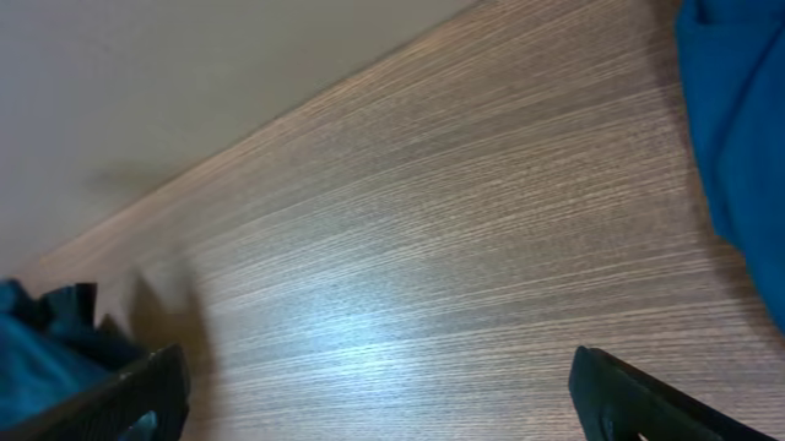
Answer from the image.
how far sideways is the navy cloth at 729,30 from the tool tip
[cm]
I'd say 17.0 cm to the right.

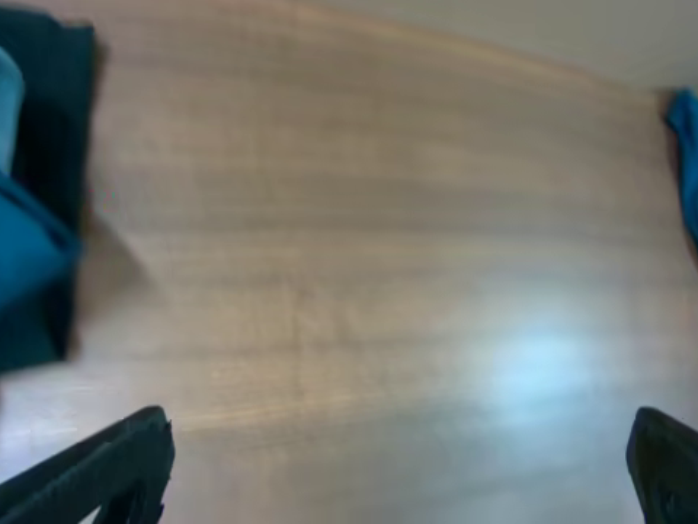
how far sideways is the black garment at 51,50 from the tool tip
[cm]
I'd say 24.9 cm to the left.

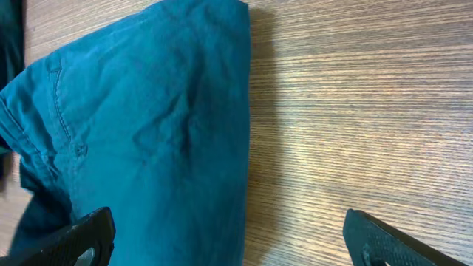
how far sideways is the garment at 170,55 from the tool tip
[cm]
I'd say 5.3 cm to the left.

